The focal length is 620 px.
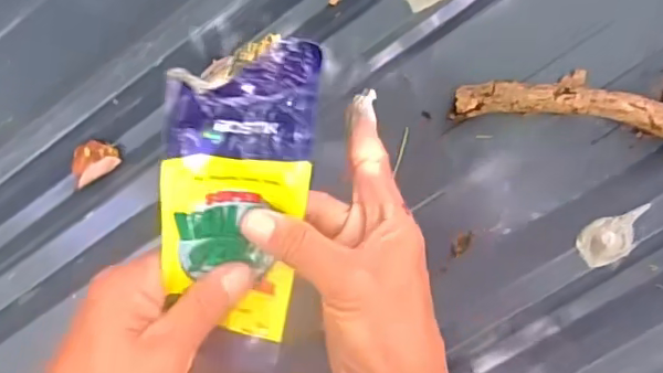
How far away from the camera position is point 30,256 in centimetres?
55.8

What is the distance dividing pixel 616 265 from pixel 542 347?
3.55 inches

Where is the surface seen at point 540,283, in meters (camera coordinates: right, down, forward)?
(0.170, 0.079, 0.508)

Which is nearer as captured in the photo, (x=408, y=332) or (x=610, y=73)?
(x=408, y=332)

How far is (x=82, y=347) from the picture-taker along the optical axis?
11.04 inches

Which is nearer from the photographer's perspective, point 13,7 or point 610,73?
point 610,73

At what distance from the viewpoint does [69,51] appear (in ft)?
1.750

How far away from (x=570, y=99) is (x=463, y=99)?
7.8 centimetres

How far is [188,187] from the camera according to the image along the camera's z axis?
0.296 m

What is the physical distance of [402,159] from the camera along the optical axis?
0.505m

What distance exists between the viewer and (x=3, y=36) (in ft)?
1.801

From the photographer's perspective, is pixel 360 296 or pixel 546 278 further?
pixel 546 278

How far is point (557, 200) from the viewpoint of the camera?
1.639 ft

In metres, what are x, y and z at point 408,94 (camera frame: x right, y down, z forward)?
(0.061, -0.073, 0.495)

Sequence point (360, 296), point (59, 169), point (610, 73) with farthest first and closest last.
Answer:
point (59, 169), point (610, 73), point (360, 296)

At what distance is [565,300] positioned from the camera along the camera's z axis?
509mm

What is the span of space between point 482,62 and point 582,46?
7.7 cm

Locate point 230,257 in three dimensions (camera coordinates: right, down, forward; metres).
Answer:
(-0.052, 0.037, 0.323)

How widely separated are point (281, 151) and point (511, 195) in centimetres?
26.6

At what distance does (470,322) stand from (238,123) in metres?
0.306

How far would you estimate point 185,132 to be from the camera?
284 millimetres

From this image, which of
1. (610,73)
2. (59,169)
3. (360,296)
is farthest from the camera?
(59,169)

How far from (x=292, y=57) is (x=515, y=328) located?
33.3cm
